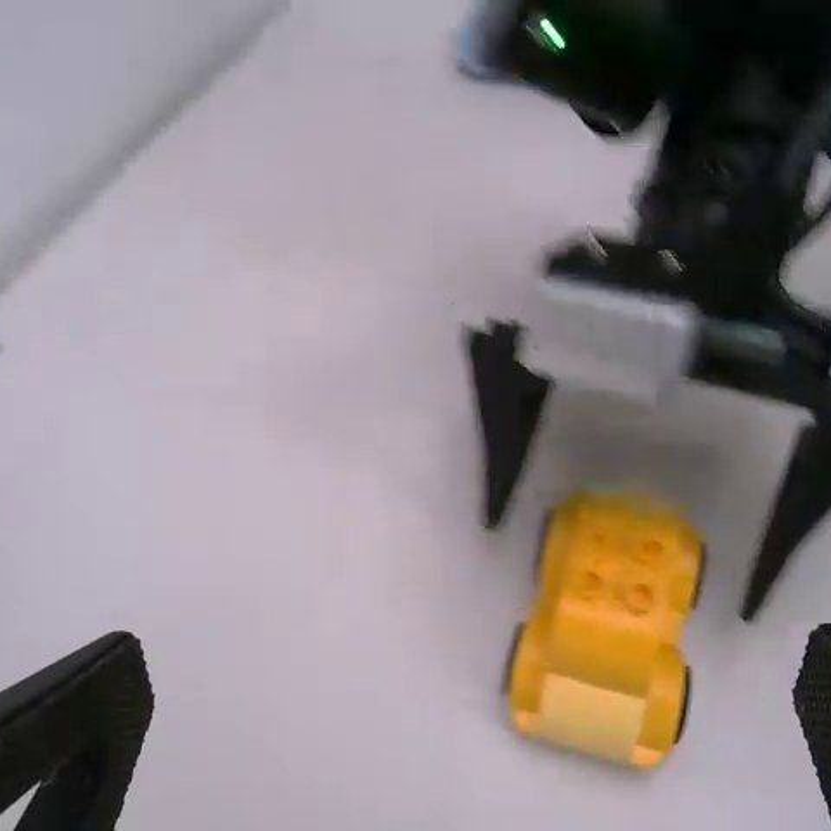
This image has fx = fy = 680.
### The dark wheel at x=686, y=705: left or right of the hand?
right

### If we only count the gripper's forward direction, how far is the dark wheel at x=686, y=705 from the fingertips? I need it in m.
0.100 meters

